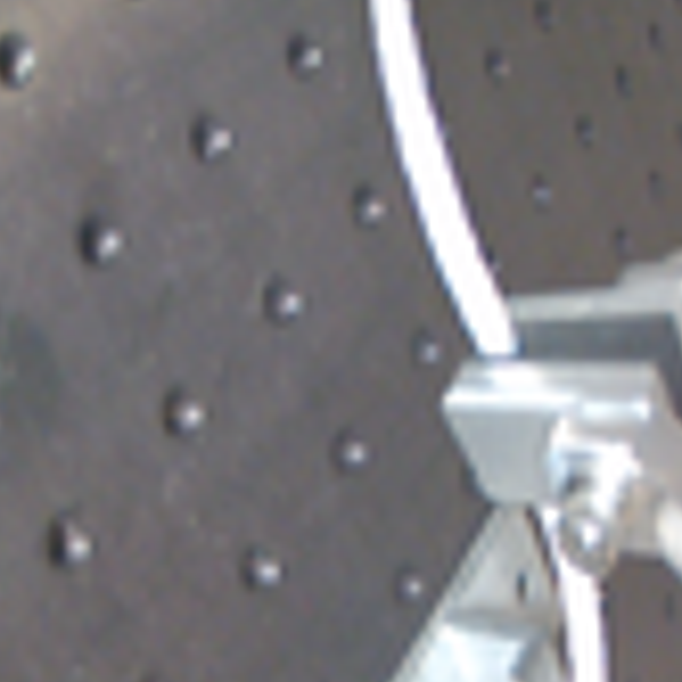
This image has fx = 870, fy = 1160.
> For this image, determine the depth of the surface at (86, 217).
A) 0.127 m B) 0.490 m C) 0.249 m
A)
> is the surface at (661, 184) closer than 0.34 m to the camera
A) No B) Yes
B)
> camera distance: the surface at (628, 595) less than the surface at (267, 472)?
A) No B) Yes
A)
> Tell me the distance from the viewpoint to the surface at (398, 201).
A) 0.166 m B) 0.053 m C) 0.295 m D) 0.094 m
A)
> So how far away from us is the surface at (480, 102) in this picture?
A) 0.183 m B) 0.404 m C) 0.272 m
A)
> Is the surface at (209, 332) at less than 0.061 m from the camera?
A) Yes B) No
B)
